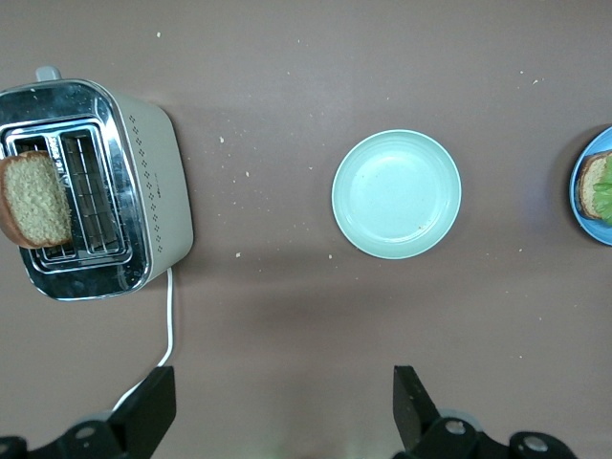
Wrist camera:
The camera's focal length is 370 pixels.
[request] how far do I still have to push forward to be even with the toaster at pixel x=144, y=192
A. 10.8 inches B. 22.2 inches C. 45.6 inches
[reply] A
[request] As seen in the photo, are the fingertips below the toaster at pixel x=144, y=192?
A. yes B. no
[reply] A
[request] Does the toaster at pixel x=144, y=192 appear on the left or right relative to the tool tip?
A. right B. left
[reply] B
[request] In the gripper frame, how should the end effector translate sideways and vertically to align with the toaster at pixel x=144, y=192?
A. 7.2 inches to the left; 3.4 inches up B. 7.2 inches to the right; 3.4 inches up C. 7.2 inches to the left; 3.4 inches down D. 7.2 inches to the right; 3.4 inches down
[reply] A
